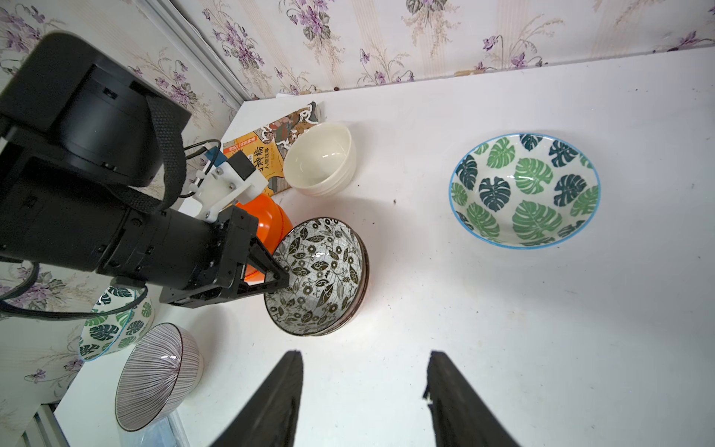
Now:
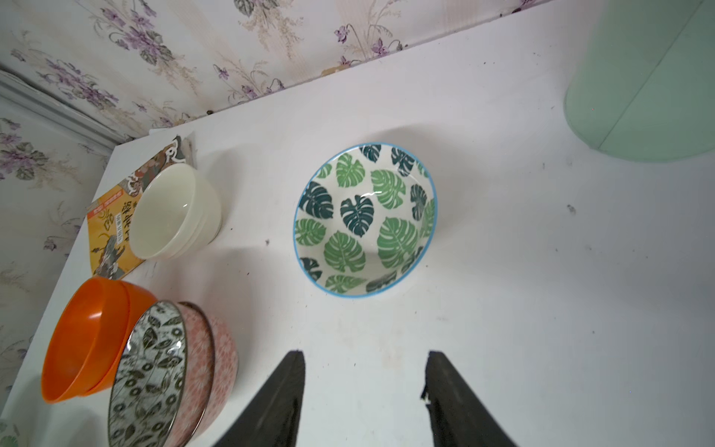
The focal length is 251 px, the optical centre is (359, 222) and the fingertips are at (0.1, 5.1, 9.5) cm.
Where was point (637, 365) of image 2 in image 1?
out of view
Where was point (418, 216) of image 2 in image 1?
[564, 202]
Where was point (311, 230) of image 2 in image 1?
[460, 194]
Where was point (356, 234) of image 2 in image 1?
[490, 209]
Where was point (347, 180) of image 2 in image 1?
[495, 161]
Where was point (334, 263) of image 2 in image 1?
[474, 225]
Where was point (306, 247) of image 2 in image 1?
[457, 205]
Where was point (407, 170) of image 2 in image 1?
[564, 161]
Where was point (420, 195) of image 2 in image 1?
[574, 183]
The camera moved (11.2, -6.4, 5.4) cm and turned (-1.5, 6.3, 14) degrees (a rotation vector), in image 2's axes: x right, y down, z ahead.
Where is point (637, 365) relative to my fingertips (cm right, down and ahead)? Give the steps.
In image 1: out of view, so can't triangulate
Depth by eye ≈ 15.2 cm
Right of the camera ≈ 16.9 cm
Down from the camera ≈ 8.1 cm
Offset = (right, down, depth) − fingertips = (16.9, 8.1, 15.2) − (0.1, 5.1, 9.5) = (16.8, 3.0, 5.7) cm
Between the fingers? no
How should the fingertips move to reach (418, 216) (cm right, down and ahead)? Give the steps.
In image 1: (564, 202)
Lens distortion: small
Without the rotation = (564, 202) rotated by (1.5, -6.3, -14) degrees = (512, 155)
Shift in x = 512 − 418 = 94 px
Pixels from centre = 512 − 359 = 153 px
Depth = (focal length × move right − pixels from centre × move ahead) / shift = (251 × 11.2 − 153 × 5.4) / 94 = (2811.2 − 826.2) / 94 = 1985 / 94 = 21.1 cm
Right of the camera = (x − centre x) × depth / focal length = (418 − 359) × 21.1 / 251 = 5.0 cm
Down from the camera = (y − centre y) × depth / focal length = (216 − 222) × 21.1 / 251 = -0.5 cm
Offset = (right, down, depth) − fingertips = (5.0, -0.5, 21.1) − (0.1, 5.1, 9.5) = (4.9, -5.6, 11.6) cm
Between the fingers? no
